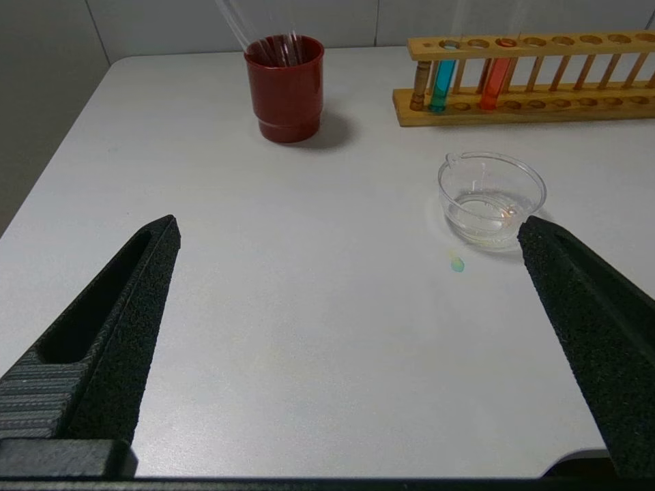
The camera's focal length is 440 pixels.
- range to the surface at (572,445): 27 centimeters
- line length the surface at (542,256) to the surface at (245,444): 22 centimeters
- measured distance the surface at (572,445) to the surface at (153,367): 28 centimeters
- more remote of the surface at (542,256) and the surface at (246,166): the surface at (246,166)
- the surface at (576,356)–the surface at (426,82) distance: 44 centimeters
- camera depth of the surface at (153,367): 30 centimeters
- distance camera to the surface at (576,356): 10 centimeters
- farthest of the surface at (426,82) and the surface at (245,444): the surface at (426,82)
